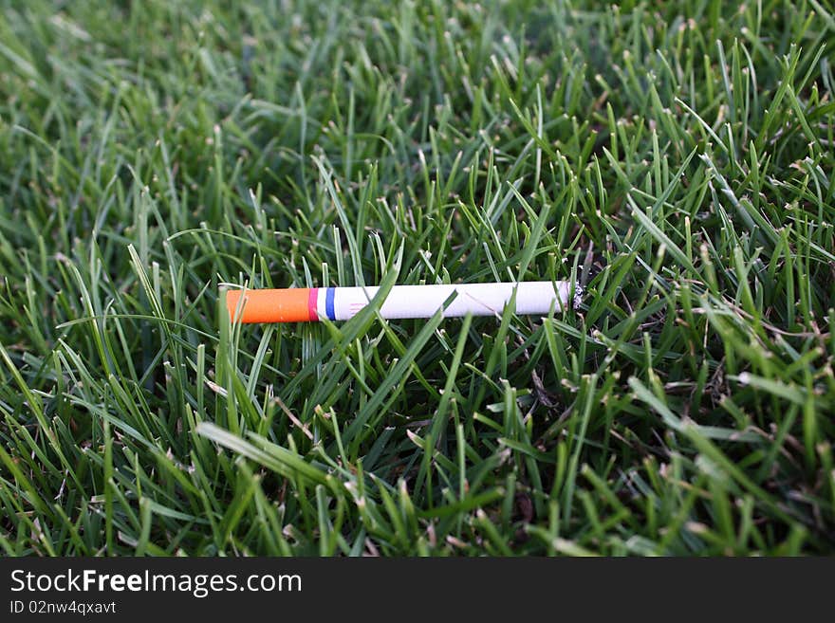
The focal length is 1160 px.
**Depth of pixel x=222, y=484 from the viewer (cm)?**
26.0 centimetres

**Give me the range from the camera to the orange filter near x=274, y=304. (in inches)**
10.7 inches

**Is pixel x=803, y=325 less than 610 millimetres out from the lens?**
Yes

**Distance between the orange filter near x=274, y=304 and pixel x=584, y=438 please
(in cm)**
7.9 centimetres

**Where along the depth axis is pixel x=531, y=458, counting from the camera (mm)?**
249 millimetres

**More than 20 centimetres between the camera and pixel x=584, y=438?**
Yes

